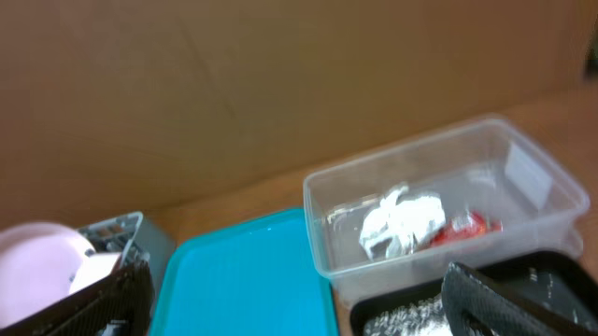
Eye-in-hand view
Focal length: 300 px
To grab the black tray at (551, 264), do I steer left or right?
Right.
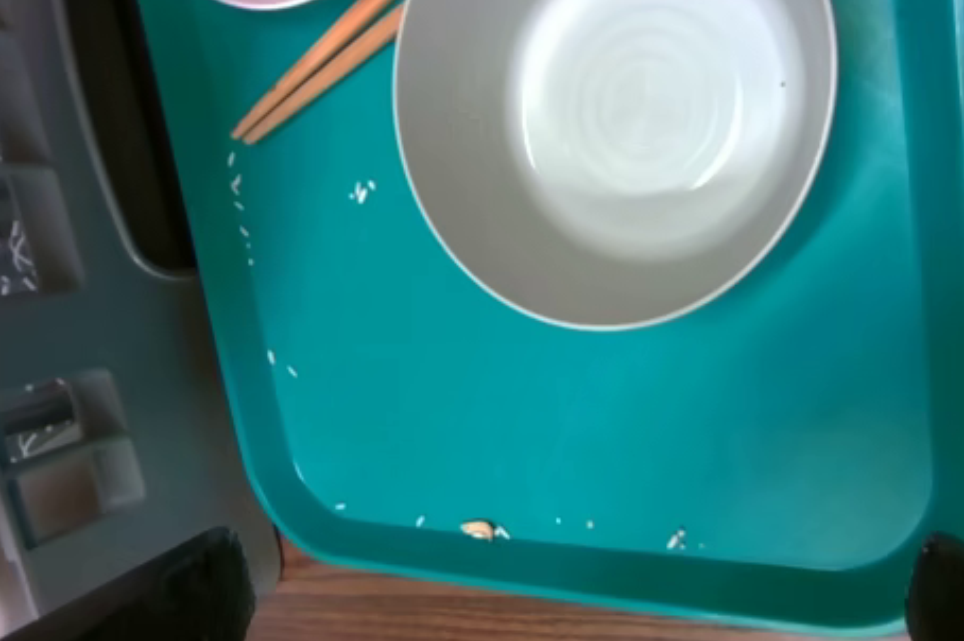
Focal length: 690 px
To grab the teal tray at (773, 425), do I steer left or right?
Right.
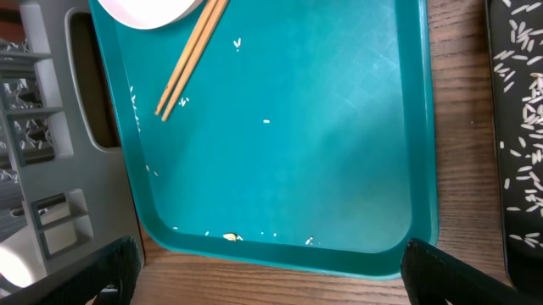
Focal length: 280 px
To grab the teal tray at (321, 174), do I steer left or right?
Right.
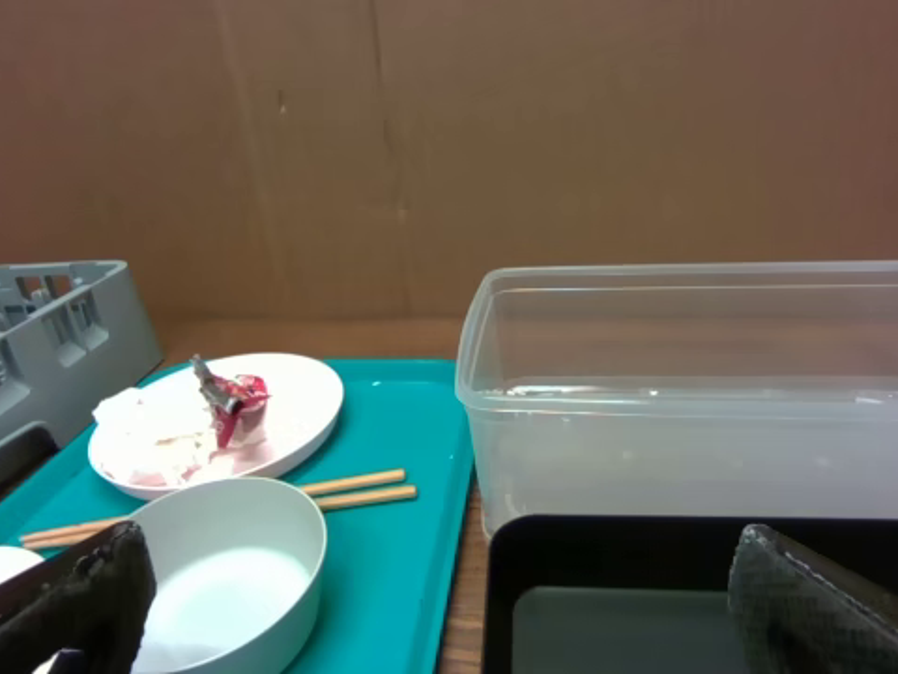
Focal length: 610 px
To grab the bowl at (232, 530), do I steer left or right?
Left.
